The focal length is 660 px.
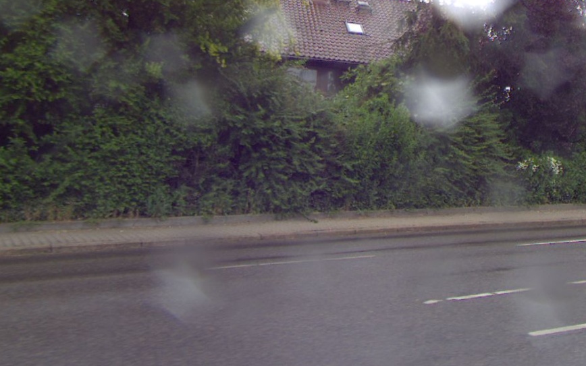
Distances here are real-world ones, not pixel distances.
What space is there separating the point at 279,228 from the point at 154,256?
2.95 m

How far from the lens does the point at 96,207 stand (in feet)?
45.4

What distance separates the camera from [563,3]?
18.8 m

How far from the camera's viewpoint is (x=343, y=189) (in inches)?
639

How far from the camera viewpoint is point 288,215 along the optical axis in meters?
15.5

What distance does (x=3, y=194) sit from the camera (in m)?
13.1

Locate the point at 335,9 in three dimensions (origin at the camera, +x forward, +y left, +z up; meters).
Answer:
(30.47, -2.02, 7.77)

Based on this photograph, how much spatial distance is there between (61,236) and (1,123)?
3625mm

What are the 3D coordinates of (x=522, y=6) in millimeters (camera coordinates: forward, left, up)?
(18712, -6678, 4916)

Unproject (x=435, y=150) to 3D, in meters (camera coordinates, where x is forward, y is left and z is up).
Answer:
(17.80, -3.89, 0.84)

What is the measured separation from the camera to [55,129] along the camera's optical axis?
14.0 m

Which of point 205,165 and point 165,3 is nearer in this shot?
point 165,3

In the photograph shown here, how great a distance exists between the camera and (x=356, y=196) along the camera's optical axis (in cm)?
1654

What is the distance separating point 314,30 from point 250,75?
10662mm

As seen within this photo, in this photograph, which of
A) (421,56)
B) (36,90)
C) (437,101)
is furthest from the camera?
(421,56)

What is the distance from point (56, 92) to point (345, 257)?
7.59m

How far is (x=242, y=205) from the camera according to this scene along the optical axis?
1519 cm

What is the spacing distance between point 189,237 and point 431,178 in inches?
298

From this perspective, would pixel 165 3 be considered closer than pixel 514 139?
Yes

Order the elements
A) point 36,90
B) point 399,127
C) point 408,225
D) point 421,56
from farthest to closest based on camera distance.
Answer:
1. point 421,56
2. point 399,127
3. point 408,225
4. point 36,90

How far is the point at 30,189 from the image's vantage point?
13359mm

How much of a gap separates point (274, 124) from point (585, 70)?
1051 cm
